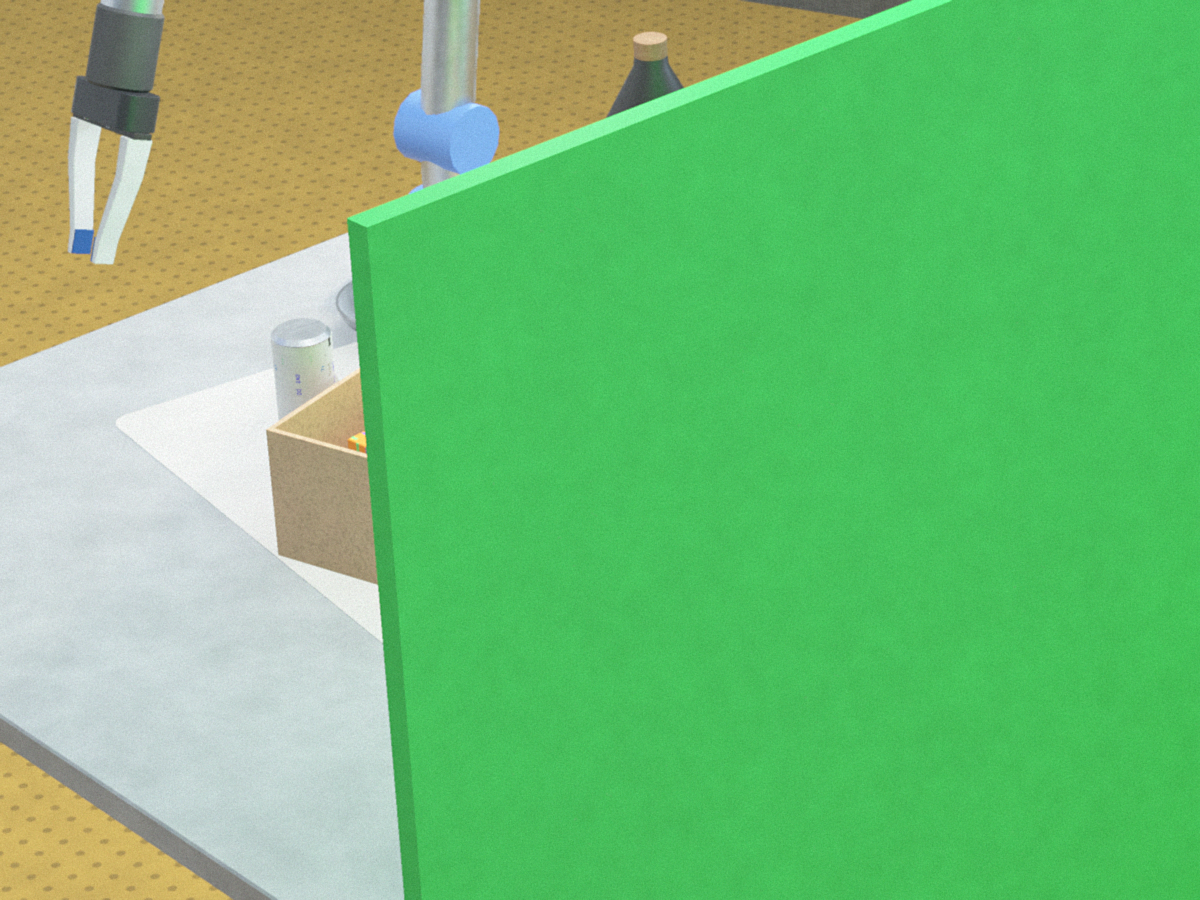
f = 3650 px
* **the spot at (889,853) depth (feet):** 9.2
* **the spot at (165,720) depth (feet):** 9.4
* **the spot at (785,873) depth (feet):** 8.9
